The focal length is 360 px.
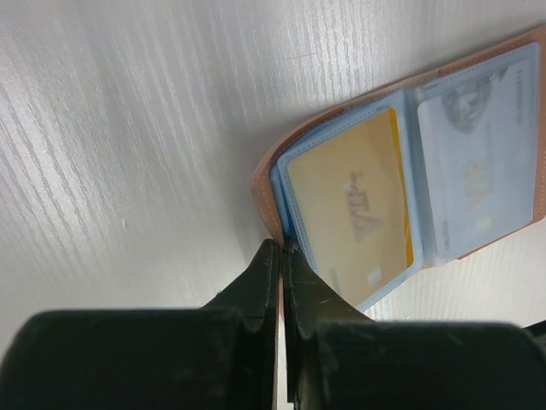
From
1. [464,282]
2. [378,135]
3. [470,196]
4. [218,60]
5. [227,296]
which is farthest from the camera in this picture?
[464,282]

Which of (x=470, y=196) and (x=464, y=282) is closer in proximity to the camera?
(x=470, y=196)

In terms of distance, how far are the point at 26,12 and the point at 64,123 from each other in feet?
0.113

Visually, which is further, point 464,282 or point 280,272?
point 464,282

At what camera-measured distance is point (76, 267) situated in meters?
0.151

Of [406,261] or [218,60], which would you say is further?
[406,261]

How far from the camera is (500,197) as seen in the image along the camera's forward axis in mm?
183

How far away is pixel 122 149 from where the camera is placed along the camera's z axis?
0.135 metres

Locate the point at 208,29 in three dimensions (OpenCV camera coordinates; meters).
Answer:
(-0.022, -0.061, 0.124)

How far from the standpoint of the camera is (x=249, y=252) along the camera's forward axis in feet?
0.552

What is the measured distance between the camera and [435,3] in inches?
5.41

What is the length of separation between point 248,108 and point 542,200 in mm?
172

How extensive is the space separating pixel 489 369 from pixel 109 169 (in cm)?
13.6

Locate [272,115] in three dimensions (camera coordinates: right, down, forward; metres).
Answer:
(0.000, -0.035, 0.142)

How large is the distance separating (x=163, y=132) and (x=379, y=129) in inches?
3.43

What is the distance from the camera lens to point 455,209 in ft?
0.579

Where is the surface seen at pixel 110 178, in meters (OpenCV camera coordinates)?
(-0.062, -0.010, 0.138)

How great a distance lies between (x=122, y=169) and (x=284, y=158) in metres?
0.062

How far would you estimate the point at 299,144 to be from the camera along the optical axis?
0.455 feet

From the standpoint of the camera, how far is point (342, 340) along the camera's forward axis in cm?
3.2

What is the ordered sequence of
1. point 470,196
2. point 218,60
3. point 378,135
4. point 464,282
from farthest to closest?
point 464,282 > point 470,196 > point 378,135 > point 218,60

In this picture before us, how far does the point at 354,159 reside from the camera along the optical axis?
0.149 m

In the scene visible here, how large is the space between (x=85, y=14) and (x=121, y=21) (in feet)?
0.035
